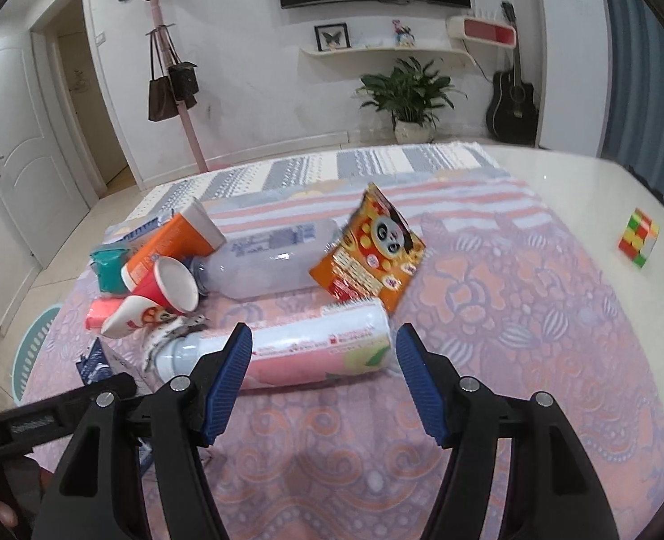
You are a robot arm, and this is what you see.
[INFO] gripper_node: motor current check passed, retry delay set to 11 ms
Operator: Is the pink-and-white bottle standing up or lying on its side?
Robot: It is lying on its side.
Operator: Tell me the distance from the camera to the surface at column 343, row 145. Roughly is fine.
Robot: 62 in
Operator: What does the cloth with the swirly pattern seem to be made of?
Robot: Printed fabric
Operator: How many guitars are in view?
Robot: There is one guitar in view.
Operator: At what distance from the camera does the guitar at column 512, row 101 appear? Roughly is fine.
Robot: 49 in
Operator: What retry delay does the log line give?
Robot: The retry delay is 11 ms.
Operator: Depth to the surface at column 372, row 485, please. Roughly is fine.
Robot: 5 in
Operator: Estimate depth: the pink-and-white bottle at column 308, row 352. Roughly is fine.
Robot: 6 in
